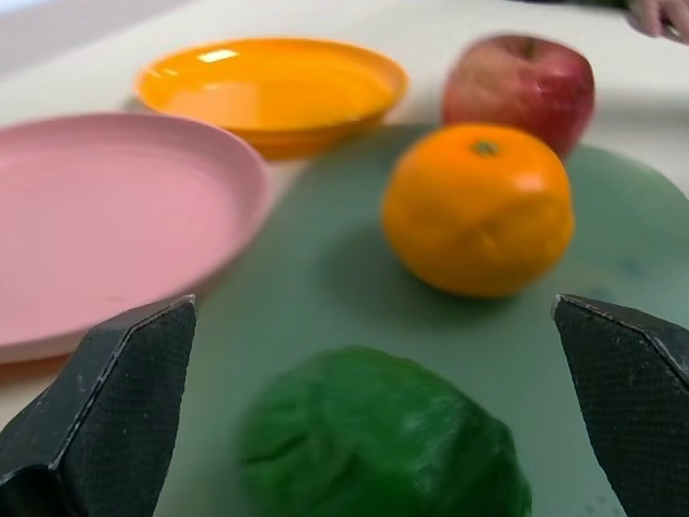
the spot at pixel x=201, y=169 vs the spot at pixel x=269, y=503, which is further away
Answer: The spot at pixel x=201, y=169 is farther.
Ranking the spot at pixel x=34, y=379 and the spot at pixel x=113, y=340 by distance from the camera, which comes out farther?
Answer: The farther one is the spot at pixel x=34, y=379.
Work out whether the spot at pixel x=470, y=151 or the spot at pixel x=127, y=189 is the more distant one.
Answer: The spot at pixel x=127, y=189, I'd say.
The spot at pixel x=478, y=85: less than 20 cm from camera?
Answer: no
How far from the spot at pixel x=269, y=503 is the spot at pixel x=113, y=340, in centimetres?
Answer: 6.0 cm
